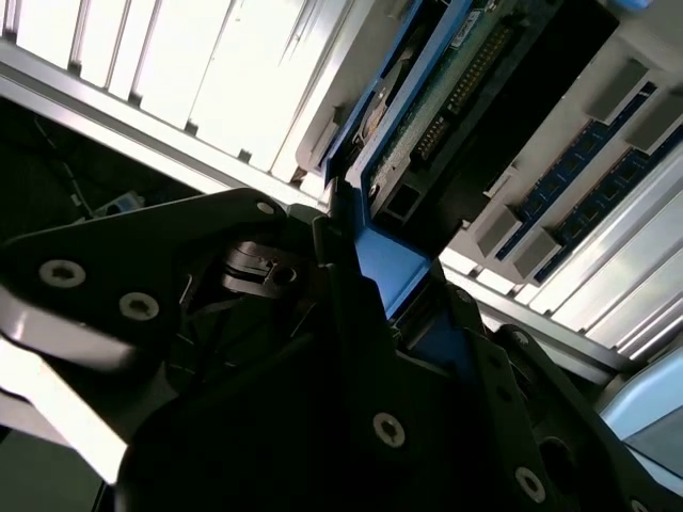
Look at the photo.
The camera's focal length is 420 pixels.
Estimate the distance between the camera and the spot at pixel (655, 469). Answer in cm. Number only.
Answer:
41.0
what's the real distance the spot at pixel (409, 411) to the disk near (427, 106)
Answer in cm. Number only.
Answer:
9.3
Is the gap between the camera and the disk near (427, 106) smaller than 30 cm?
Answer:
yes
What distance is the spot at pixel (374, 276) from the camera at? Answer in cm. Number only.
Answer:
12.8
